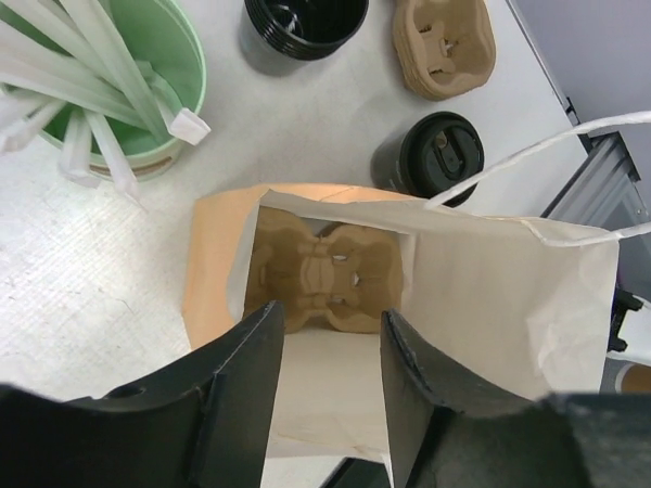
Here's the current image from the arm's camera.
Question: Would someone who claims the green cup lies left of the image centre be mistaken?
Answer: No.

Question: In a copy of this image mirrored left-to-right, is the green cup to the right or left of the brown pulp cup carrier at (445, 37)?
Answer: Right.

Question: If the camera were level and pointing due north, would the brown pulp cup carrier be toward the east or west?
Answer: East.

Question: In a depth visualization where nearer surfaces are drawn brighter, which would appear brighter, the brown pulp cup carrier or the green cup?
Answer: The green cup.

